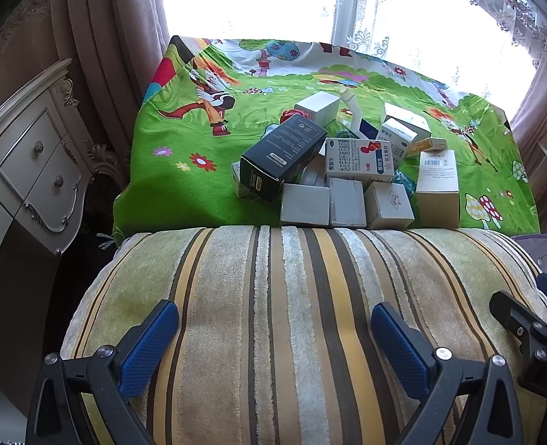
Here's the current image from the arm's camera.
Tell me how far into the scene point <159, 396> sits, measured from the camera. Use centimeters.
That's 7.0cm.

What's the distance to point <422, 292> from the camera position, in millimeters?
Its depth is about 112mm.

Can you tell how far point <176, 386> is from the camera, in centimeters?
That's 7.5cm.

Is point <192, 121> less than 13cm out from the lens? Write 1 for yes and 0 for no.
0

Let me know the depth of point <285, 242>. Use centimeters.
Depth: 15.1cm.

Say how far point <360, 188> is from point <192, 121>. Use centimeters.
Roughly 25.7cm.

